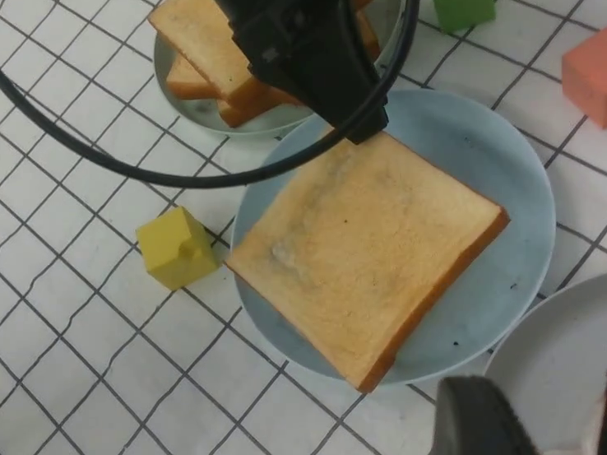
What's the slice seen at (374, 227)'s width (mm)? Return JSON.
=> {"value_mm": 110}
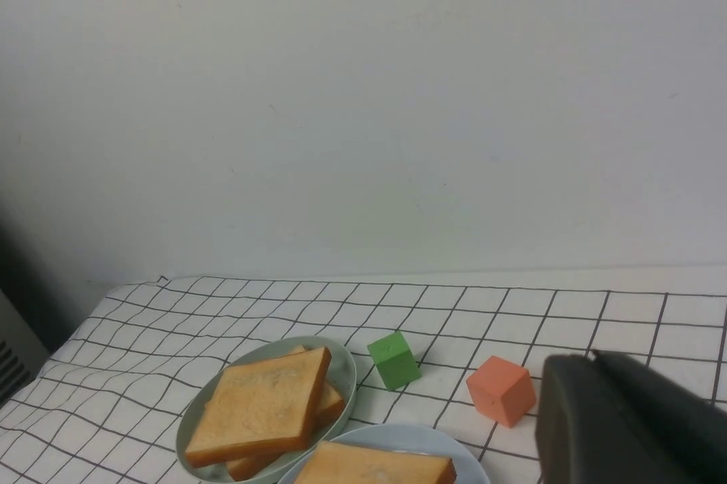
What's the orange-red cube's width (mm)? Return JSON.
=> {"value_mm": 49}
